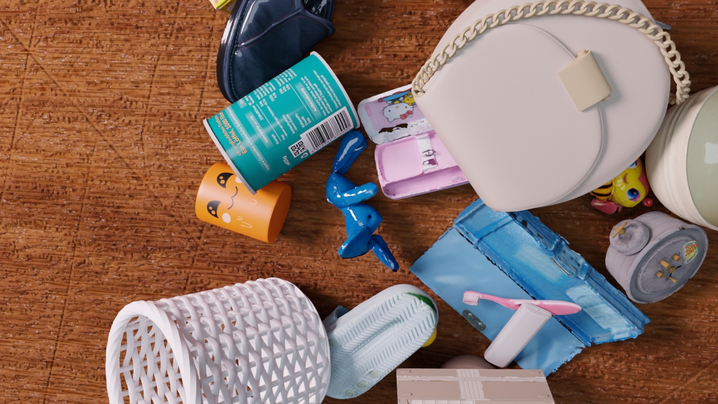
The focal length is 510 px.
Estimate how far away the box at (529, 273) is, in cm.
63.0
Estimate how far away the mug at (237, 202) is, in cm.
65.4
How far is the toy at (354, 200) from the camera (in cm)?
61.7
